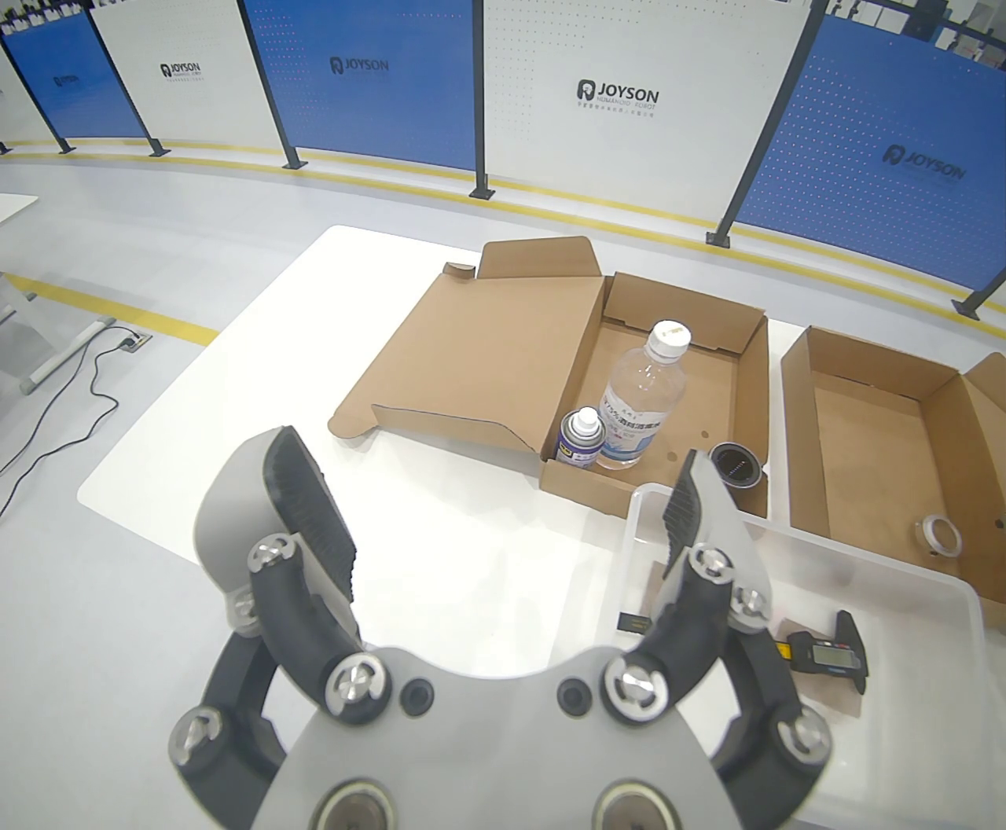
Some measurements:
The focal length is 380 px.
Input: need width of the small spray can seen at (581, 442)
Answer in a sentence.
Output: Edge to edge, the small spray can seen at (581, 442) spans 4.1 cm.
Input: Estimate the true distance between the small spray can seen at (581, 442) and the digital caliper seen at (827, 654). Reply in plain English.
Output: Straight-line distance, the small spray can seen at (581, 442) to the digital caliper seen at (827, 654): 29.3 cm.
